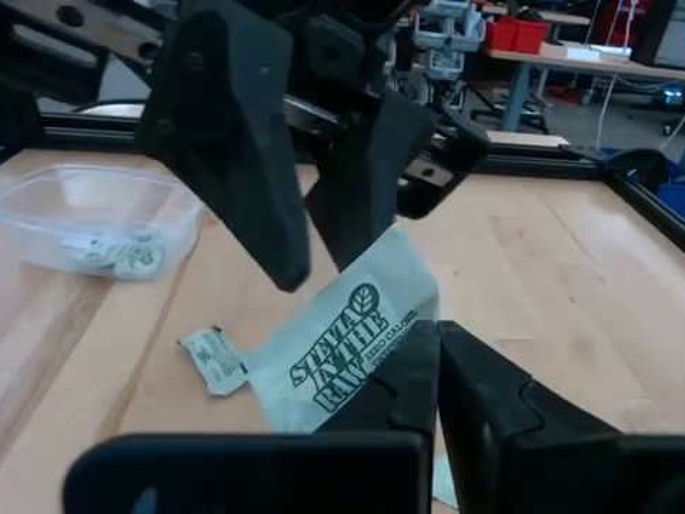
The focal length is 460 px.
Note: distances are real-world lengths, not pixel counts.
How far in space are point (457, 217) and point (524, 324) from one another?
0.554 ft

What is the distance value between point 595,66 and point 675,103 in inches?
93.05

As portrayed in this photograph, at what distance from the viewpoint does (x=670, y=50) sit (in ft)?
6.394

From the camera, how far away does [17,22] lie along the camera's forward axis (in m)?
0.140

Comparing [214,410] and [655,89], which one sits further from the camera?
[655,89]

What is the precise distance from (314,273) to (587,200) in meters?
0.369

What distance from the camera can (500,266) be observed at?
1.346ft

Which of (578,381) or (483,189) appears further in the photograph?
(483,189)

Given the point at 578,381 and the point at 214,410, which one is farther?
the point at 578,381

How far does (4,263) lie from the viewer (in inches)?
14.80

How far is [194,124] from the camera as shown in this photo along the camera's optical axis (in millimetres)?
144

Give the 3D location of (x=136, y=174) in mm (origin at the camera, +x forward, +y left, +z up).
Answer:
(519, 220, 88)

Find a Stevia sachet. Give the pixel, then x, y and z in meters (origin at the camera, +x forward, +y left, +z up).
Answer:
[343, 350], at (0.115, 0.000, -0.023)

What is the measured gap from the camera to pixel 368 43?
6.75 inches

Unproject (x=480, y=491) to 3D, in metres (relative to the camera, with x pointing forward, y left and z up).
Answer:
(0.069, -0.021, -0.037)

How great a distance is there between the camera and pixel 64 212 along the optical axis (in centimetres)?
44.1

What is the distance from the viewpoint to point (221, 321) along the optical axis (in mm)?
333

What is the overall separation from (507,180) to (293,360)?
0.526 metres
